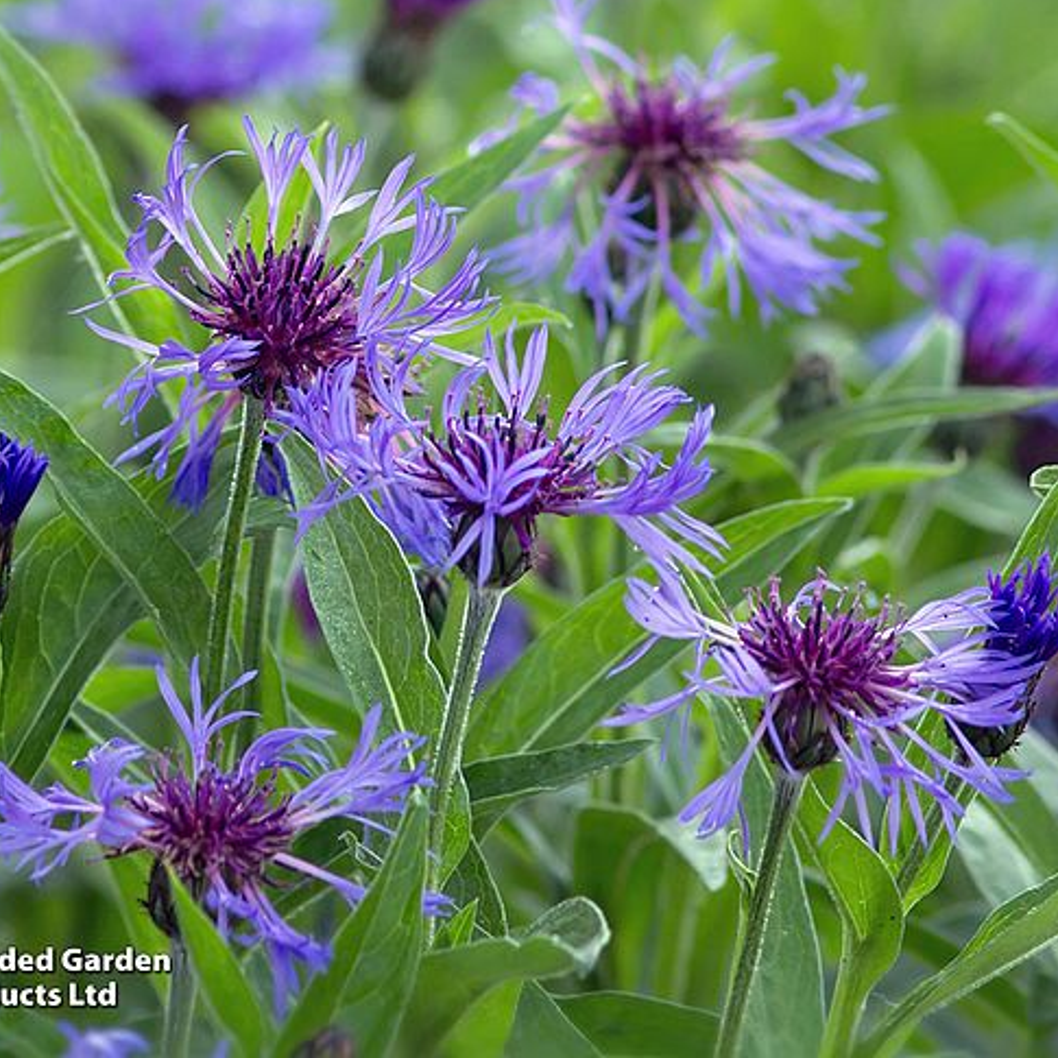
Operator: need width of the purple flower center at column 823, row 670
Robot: 2.2cm.
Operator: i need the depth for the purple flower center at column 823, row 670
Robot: 42.1cm.
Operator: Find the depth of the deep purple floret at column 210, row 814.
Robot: 42.1cm.
